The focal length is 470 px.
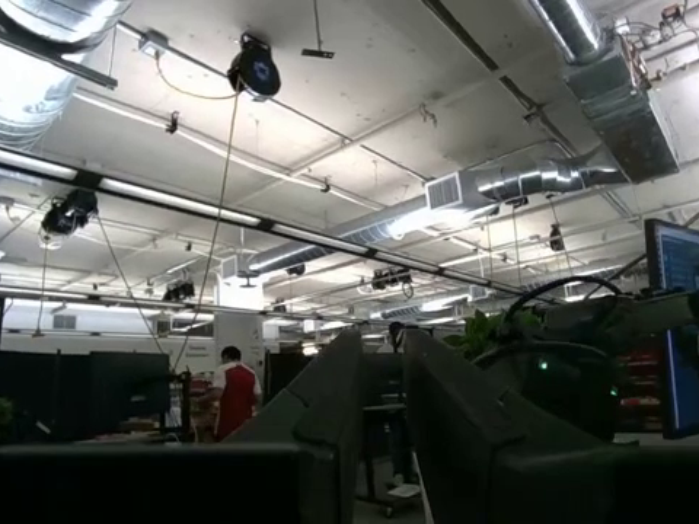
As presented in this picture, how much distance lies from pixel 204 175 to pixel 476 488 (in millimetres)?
3829

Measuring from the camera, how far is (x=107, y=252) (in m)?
4.76

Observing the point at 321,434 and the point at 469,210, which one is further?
the point at 469,210

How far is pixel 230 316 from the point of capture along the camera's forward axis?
5402mm

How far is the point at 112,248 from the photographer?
4.69 m

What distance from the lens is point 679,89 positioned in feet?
9.55

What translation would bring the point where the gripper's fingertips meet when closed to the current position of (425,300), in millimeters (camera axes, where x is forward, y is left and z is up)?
(5416, -879, -431)

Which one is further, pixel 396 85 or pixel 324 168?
pixel 324 168

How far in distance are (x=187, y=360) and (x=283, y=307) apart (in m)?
1.22

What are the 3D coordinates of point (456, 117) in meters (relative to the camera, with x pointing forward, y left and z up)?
(3.234, -0.727, 0.988)

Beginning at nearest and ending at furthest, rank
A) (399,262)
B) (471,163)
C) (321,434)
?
(321,434) → (471,163) → (399,262)

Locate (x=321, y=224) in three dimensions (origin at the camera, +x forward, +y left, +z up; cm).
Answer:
(464.4, 28.2, 36.4)

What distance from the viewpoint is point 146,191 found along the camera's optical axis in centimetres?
310.1

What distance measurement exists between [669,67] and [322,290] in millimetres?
3828

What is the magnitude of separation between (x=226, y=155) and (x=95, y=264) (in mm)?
2551

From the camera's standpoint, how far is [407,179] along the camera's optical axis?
12.983 ft

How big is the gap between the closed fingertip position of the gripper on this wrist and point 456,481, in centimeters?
4.1

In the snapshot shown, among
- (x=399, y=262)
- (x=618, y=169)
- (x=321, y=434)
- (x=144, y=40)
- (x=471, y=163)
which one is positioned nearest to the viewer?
(x=321, y=434)

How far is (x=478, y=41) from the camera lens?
8.622ft

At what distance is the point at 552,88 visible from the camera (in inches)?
118.67

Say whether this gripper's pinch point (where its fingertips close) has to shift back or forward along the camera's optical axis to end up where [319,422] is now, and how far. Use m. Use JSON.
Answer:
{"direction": "back", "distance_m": 0.046}

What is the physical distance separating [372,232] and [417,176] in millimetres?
625

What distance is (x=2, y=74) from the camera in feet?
6.53

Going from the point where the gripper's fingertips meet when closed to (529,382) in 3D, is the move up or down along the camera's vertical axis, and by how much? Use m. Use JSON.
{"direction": "down", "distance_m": 0.078}

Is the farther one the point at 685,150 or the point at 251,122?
the point at 685,150

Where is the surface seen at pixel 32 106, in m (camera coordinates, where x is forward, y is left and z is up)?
(2.182, 1.496, 0.732)

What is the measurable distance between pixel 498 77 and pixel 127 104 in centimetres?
228.1
